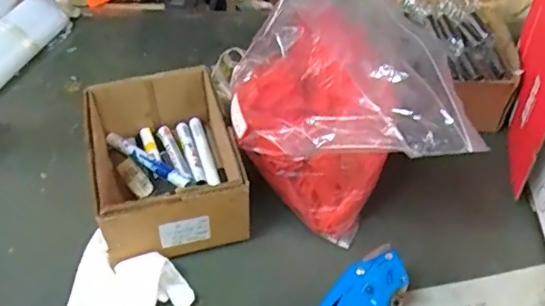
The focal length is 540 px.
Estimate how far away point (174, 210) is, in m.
0.567
